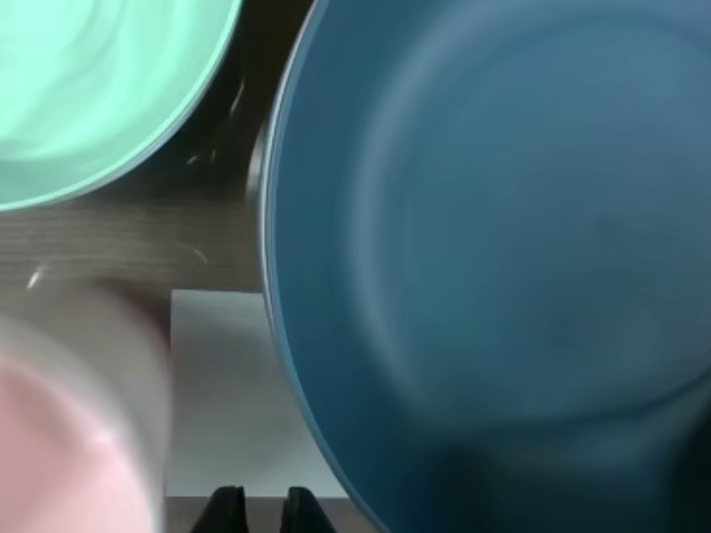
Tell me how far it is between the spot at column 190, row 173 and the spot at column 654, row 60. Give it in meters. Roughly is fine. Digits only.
0.14
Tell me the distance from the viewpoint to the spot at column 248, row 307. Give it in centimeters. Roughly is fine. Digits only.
20
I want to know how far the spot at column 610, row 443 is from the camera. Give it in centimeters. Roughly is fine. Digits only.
20
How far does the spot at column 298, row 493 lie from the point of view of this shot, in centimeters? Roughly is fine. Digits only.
9
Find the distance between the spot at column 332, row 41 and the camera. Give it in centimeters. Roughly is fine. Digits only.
14
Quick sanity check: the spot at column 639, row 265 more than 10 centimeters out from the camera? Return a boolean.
true
